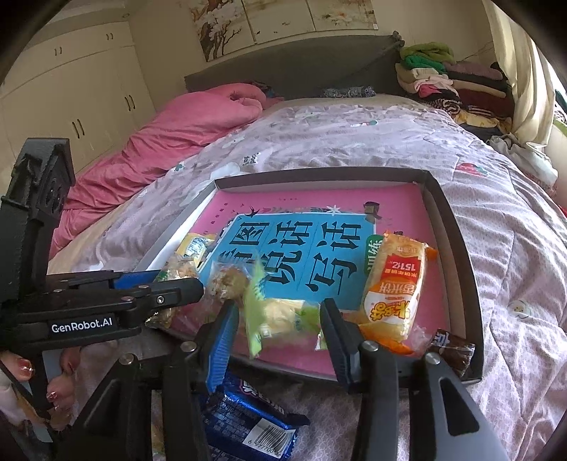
Q: How far does pixel (122,278) lie from the point of view of this shot in m?
A: 0.147 m
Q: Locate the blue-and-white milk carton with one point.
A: Not in the image
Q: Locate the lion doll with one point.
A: Lion doll not visible
Q: Give the pixel coordinates of the blue packet.
A: (248,418)
